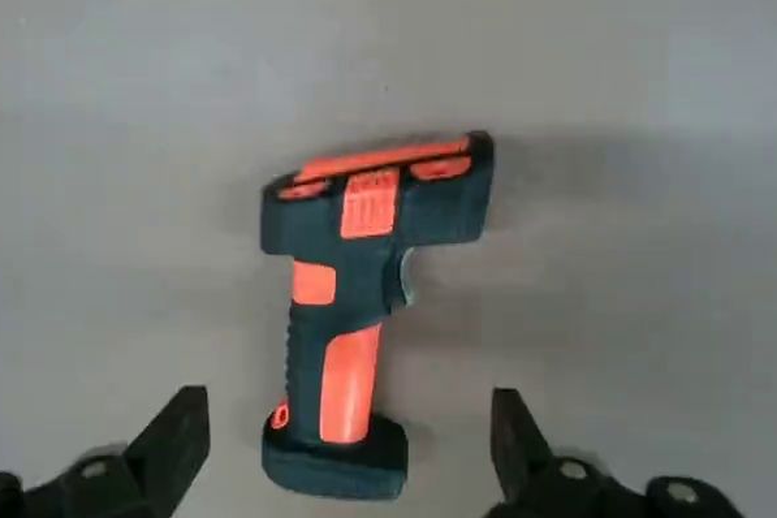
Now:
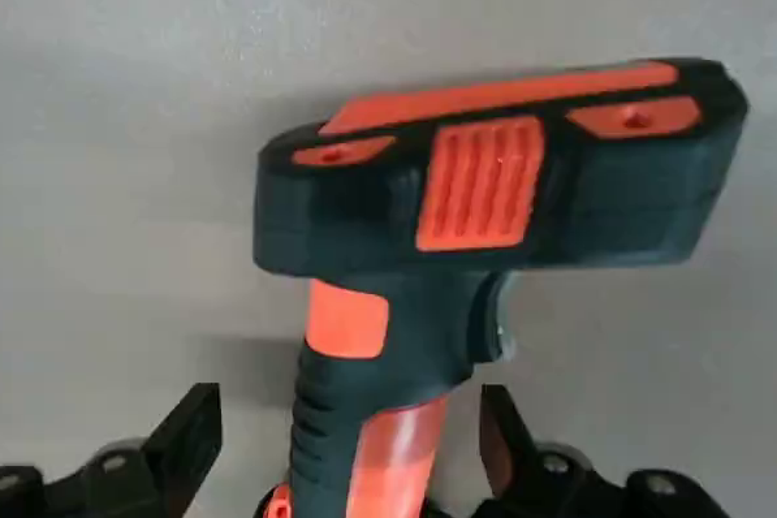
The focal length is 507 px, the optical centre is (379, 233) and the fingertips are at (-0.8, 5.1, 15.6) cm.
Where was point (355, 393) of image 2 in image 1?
[320, 325]
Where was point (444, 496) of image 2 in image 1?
[386, 407]
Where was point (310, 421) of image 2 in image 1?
[296, 344]
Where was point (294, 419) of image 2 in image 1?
[288, 350]
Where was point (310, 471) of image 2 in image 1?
[297, 378]
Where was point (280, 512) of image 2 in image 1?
[282, 414]
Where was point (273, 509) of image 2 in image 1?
[278, 413]
